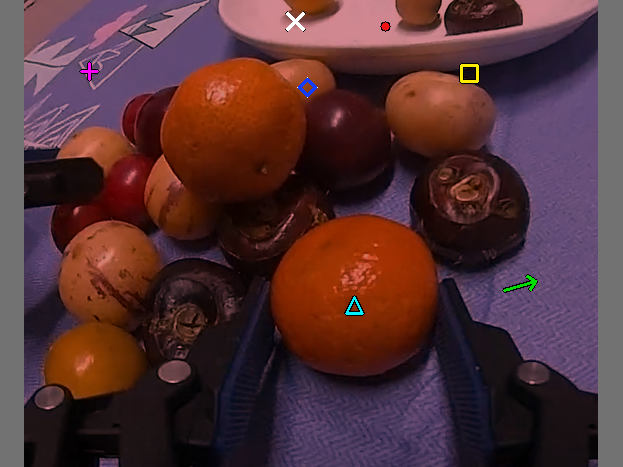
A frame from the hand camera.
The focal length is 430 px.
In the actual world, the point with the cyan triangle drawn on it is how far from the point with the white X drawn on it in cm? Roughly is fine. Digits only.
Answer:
22
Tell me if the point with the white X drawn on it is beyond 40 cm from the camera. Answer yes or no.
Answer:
No.
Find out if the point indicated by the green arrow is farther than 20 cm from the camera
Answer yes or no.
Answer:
No.
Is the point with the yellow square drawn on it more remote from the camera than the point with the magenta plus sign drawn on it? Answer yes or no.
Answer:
No.
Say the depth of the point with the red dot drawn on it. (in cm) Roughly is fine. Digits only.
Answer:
23
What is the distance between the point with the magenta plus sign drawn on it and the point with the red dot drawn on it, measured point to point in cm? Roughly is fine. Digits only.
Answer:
27
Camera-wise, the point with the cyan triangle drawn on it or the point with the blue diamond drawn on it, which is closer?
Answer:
point with the cyan triangle drawn on it
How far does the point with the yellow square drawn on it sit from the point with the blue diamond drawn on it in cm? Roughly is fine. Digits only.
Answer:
9
